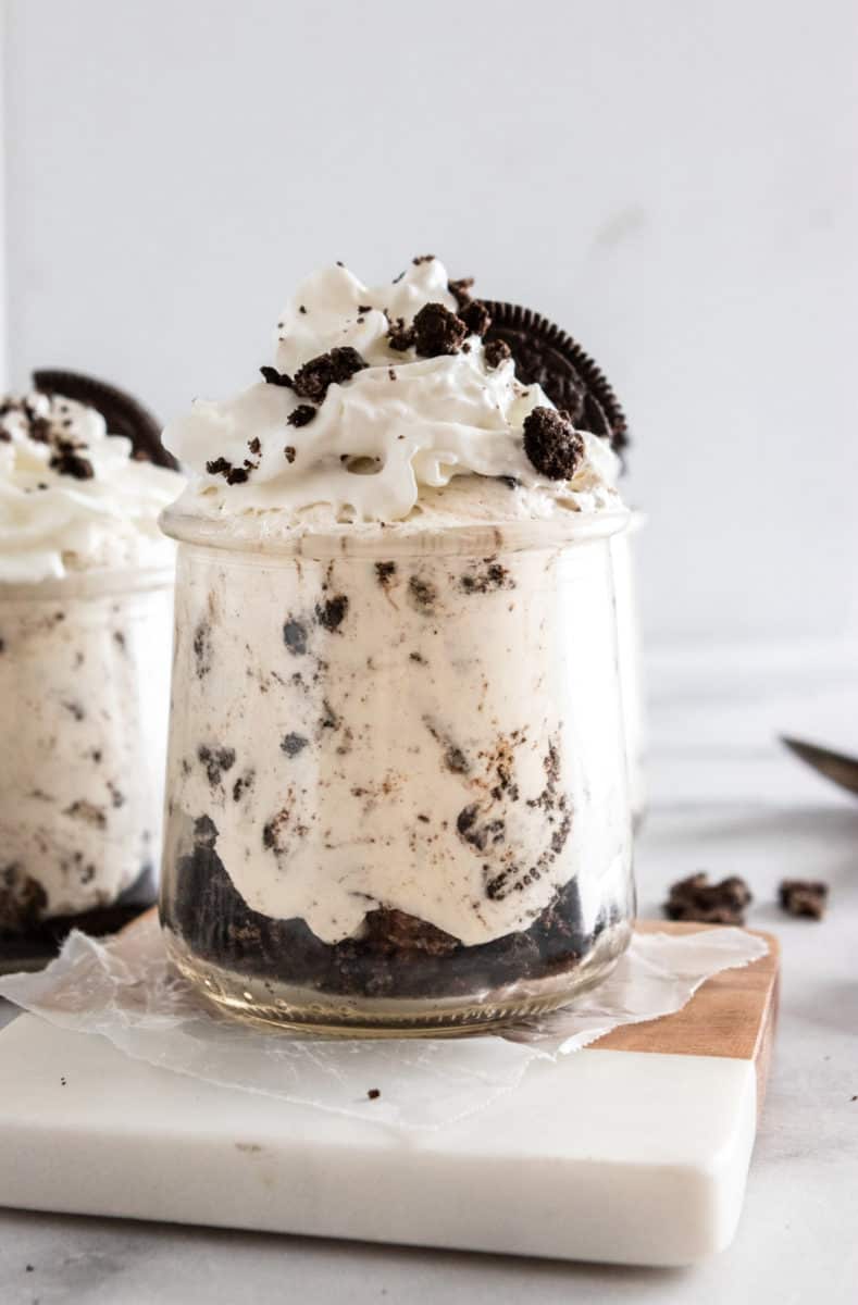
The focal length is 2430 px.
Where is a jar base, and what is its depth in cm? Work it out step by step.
Pixel: (392, 1011)
Opposite edges: (208, 999), (607, 977)
Span in pixels = sqrt((607 - 208)**2 + (999 - 977)**2) = 400 px
Actual span ~ 6.5 cm
Depth = focal length * actual span / span in pixels = 2430 * 6.5 / 400 = 39.5 cm
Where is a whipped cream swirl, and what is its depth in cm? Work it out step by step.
Pixel: (375, 422)
Opposite edges: (169, 425), (607, 445)
Span in pixels = sqrt((607 - 169)**2 + (445 - 425)**2) = 438 px
Actual span ~ 7.0 cm
Depth = focal length * actual span / span in pixels = 2430 * 7.0 / 438 = 38.8 cm
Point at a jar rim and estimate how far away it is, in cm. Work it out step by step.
Pixel: (398, 534)
Opposite edges: (168, 534), (629, 526)
Span in pixels = sqrt((629 - 168)**2 + (534 - 526)**2) = 461 px
Actual span ~ 7.2 cm
Depth = focal length * actual span / span in pixels = 2430 * 7.2 / 461 = 38.0 cm
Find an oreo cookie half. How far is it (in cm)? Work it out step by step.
Pixel: (560, 371)
Opposite edges: (488, 299), (628, 445)
Span in pixels = sqrt((628 - 488)**2 + (445 - 299)**2) = 202 px
Actual span ~ 3.5 cm
Depth = focal length * actual span / span in pixels = 2430 * 3.5 / 202 = 42.1 cm
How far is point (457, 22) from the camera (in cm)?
68.1
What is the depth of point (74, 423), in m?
0.483
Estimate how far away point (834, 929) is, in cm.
51.5
